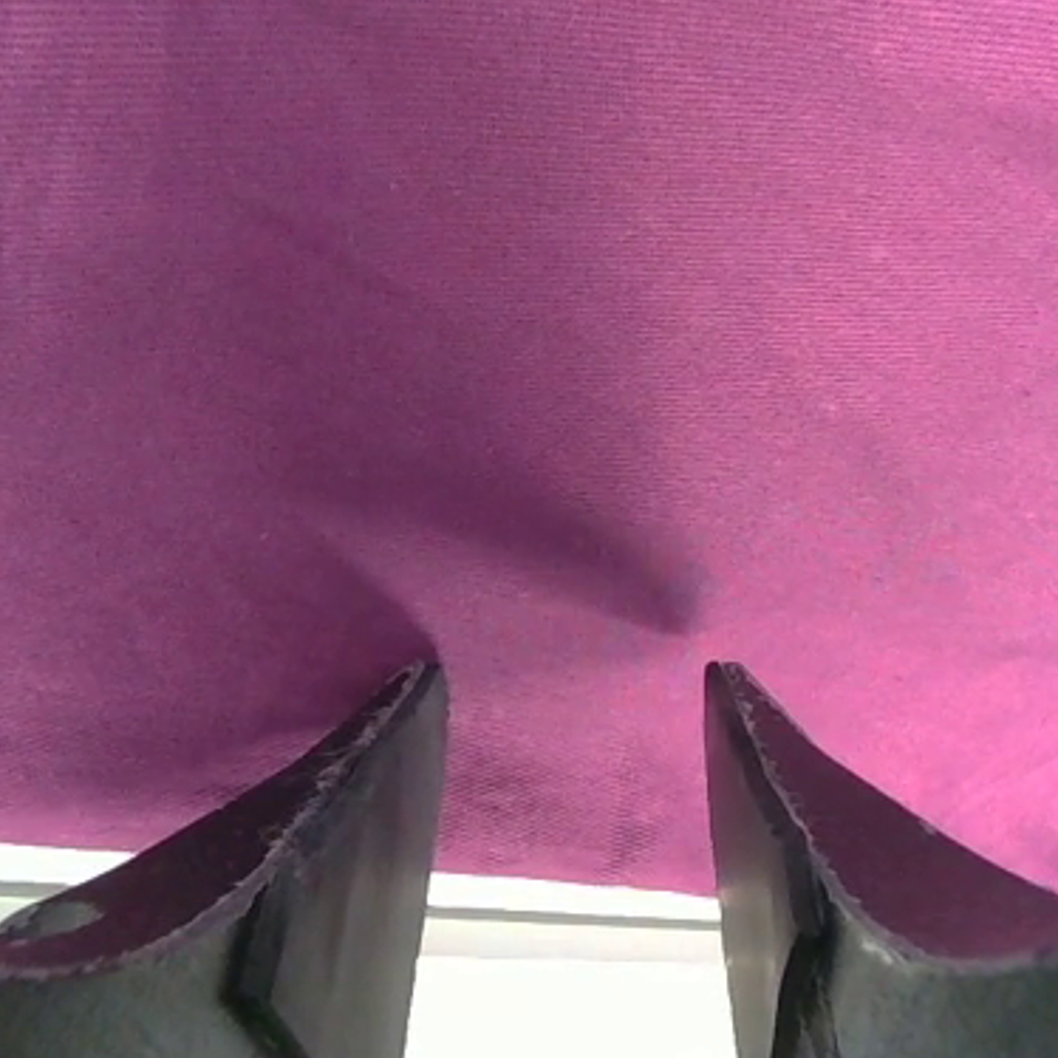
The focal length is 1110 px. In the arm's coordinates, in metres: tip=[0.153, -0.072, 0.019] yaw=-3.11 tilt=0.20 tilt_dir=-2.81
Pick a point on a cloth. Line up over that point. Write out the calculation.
Cloth: pixel (906, 258)
Going straight down, the gripper lands at: (564, 616)
Error right in the image ~ 0.041 m
Error up in the image ~ 0.054 m
Image right, in the arm's axes = (cos(yaw), sin(yaw)) = (cos(-3.11), sin(-3.11)) = (-1.000, -0.032)
Image up, in the arm's axes = (-sin(yaw), cos(yaw)) = (0.032, -1.000)
Move = error right * image right + error up * image up = 0.041 * (-1.000, -0.032) + 0.054 * (0.032, -1.000) = (-0.039, -0.055) m
Goal = tip + move = (0.153, -0.072) + (-0.039, -0.055) = (0.114, -0.127) m
Distance to move = sqrt((-0.039)**2 + (-0.055)**2) = 0.067 m
Lined up to begin with (within 0.02 m)? 0.067 >= 0.02, so no
